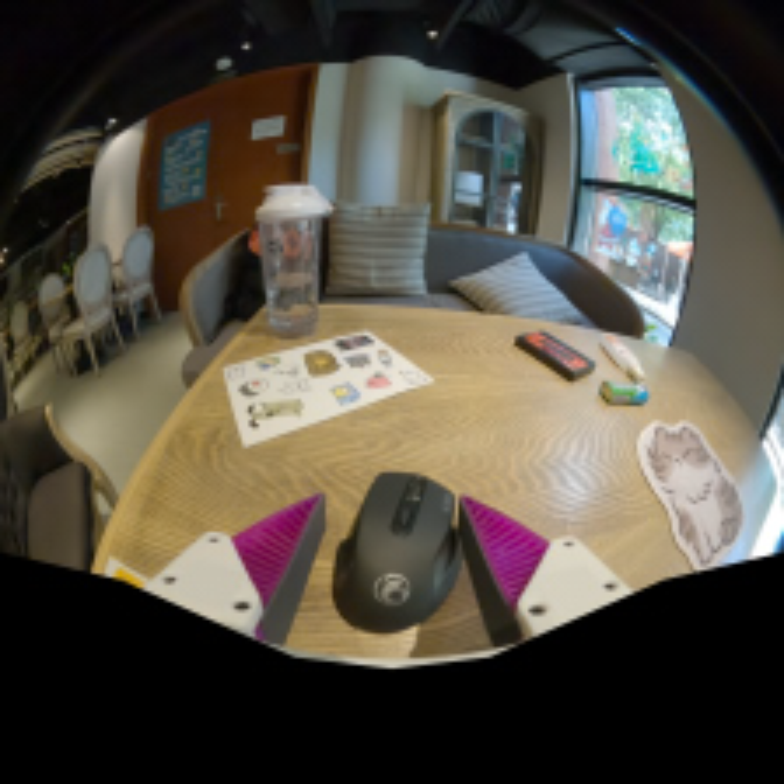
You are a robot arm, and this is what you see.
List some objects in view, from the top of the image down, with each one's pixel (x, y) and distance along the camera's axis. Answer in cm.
wooden glass cabinet: [488, 155], 170.8 cm
clear plastic cup: [288, 222], 32.6 cm
striped pillow: [372, 250], 118.7 cm
gray sofa: [453, 250], 128.3 cm
striped pillow: [516, 285], 118.3 cm
white sticker sheet: [278, 393], 32.4 cm
black computer mouse: [400, 558], 14.9 cm

